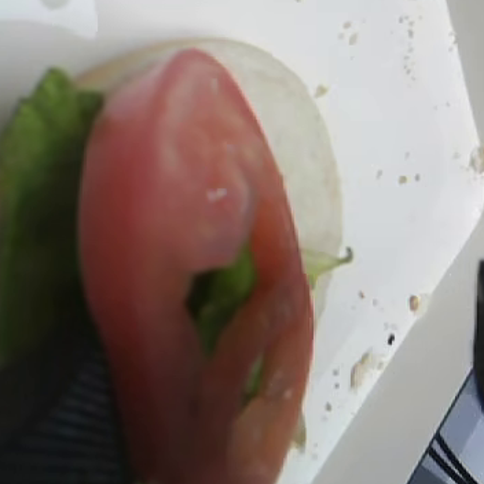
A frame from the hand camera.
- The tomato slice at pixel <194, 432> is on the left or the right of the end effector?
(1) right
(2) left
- 2
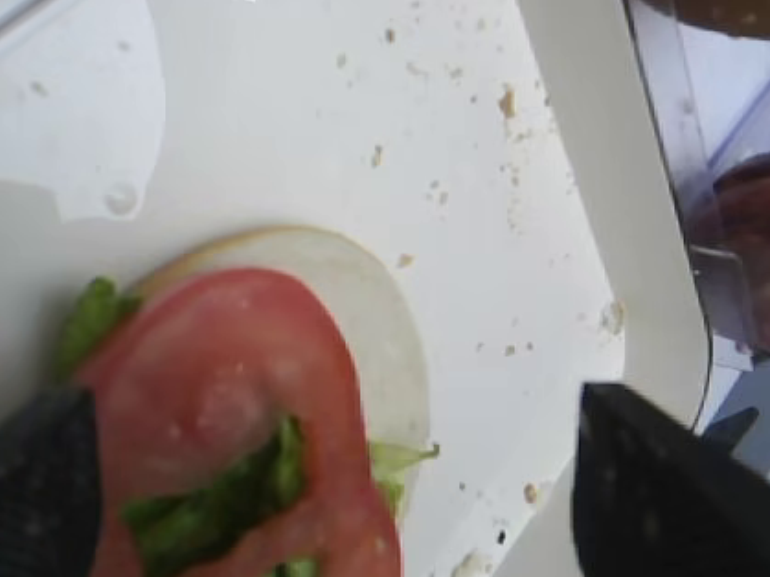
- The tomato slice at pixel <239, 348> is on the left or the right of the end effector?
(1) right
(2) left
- 2
